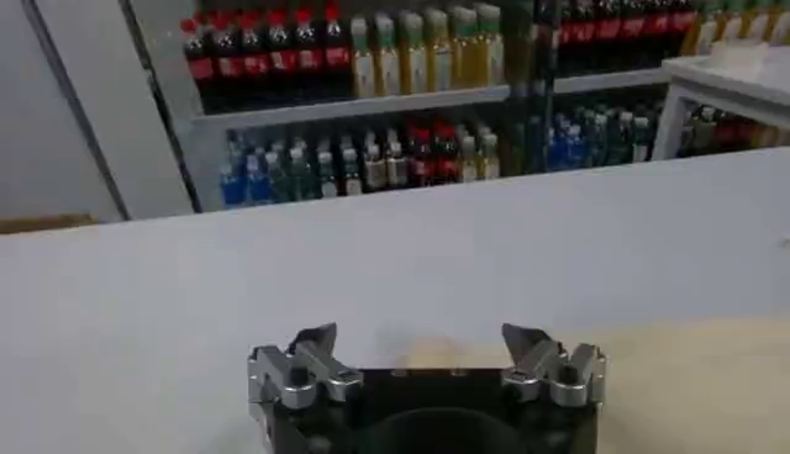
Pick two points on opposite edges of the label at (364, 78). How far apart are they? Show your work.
Real size ~ 10.5 cm
Opposite edges: (362, 56), (366, 96)
Size in pixels = sqrt((366 - 362)**2 + (96 - 56)**2) = 40 px
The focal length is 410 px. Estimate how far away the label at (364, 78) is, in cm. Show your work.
Distance from the camera = focal length * real size / size in pixels = 410 * 10.5 / 40 = 107.6 cm
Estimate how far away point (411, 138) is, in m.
1.242
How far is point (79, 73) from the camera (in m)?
1.563
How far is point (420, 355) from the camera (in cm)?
25.4
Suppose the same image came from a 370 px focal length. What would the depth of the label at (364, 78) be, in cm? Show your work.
Distance from the camera = focal length * real size / size in pixels = 370 * 10.5 / 40 = 97.1 cm
